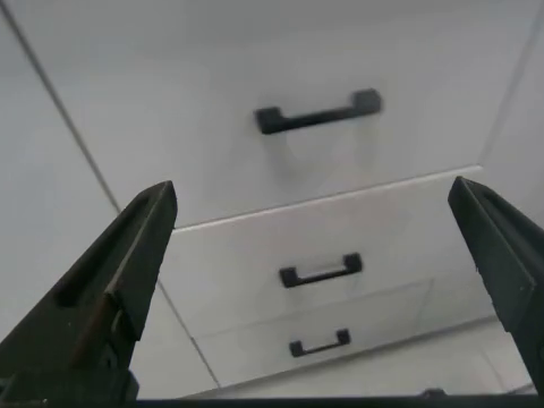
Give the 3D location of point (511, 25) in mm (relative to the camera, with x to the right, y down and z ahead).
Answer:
(190, -141, 281)

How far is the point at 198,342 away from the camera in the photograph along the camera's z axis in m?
0.519

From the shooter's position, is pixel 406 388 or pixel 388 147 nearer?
pixel 388 147

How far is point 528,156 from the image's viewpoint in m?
0.394

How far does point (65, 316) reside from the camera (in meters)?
0.076

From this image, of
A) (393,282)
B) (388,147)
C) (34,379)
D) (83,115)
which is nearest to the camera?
(34,379)

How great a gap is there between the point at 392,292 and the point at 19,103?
0.503 metres

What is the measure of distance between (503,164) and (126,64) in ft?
1.265

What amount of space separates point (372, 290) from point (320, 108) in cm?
32.7

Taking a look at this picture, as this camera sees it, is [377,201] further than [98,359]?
Yes

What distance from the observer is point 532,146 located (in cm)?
38.4

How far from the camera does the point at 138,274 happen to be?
0.096 metres

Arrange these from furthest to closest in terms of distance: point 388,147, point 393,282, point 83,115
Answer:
point 393,282 → point 388,147 → point 83,115

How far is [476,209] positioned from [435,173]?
0.302 metres

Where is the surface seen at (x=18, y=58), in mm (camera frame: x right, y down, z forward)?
(-150, -87, 225)

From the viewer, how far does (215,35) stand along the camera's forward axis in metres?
0.240

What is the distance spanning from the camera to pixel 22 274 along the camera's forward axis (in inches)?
13.77

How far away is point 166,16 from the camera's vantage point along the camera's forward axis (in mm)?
226

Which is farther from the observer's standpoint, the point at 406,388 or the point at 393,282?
the point at 406,388

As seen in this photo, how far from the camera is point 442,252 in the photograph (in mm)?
498

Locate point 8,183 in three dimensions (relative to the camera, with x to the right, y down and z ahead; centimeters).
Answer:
(-19.6, -1.6, 28.2)

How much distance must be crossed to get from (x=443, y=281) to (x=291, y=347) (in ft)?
0.868

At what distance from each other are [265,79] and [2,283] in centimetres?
30.9
